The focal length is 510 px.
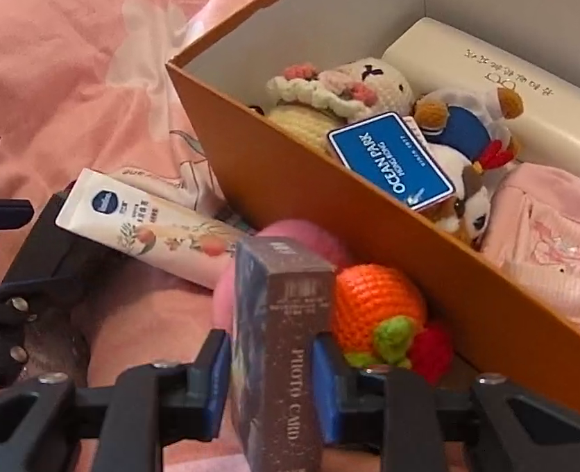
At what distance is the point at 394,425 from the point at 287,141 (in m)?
0.13

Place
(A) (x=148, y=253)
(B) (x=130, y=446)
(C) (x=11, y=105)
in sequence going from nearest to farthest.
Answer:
1. (B) (x=130, y=446)
2. (A) (x=148, y=253)
3. (C) (x=11, y=105)

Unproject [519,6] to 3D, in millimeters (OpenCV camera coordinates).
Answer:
(151, -148, 293)

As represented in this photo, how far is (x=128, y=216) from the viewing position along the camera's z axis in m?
0.25

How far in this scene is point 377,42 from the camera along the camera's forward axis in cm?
34.3

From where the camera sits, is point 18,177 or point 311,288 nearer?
point 311,288

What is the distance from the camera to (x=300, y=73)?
0.25 m

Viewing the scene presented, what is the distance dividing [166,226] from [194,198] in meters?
0.04

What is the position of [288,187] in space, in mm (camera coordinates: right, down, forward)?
(0, -20, 220)

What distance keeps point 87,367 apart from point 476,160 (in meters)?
0.23

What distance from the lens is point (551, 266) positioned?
0.23 m

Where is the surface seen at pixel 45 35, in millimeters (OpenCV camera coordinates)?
(-175, -144, 326)

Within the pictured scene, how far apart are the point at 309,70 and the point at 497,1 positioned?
0.512 feet

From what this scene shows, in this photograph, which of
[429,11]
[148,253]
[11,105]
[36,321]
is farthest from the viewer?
[429,11]

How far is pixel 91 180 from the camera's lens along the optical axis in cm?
25.2

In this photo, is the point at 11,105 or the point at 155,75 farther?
the point at 155,75

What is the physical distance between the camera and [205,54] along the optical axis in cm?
24.3

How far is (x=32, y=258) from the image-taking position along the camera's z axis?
230 millimetres

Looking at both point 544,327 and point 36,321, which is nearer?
point 544,327

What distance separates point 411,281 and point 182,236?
121 millimetres

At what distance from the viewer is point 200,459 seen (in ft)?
0.64

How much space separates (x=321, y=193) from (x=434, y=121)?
0.08 m

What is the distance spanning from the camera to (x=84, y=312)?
267 mm
